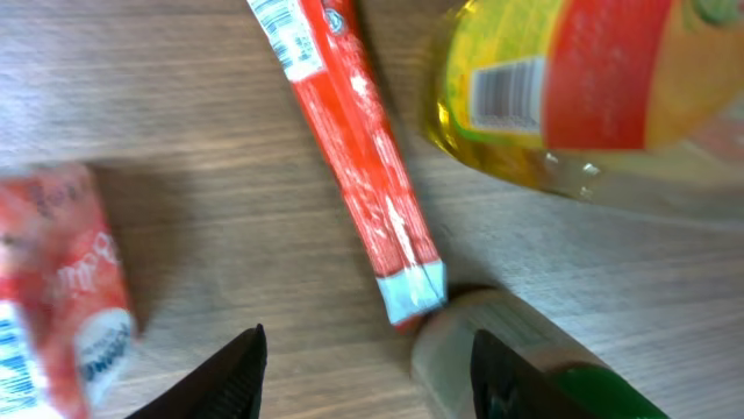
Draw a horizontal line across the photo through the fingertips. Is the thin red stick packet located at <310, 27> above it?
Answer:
yes
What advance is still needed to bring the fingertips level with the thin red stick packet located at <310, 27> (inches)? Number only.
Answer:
2.6
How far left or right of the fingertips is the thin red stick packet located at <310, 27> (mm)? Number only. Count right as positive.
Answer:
-19
